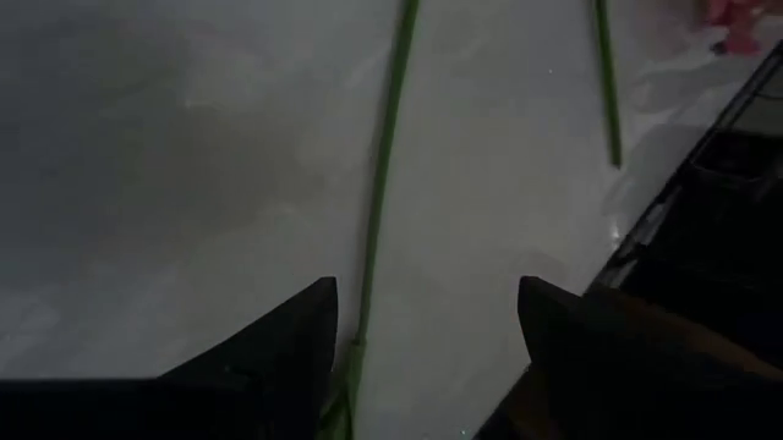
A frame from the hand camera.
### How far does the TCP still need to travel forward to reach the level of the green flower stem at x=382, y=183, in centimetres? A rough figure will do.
6 cm from the fingertips.

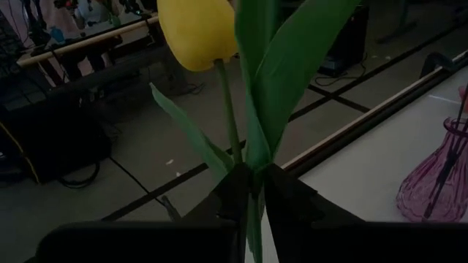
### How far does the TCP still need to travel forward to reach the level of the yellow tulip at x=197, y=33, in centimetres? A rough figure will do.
2 cm from the fingertips.

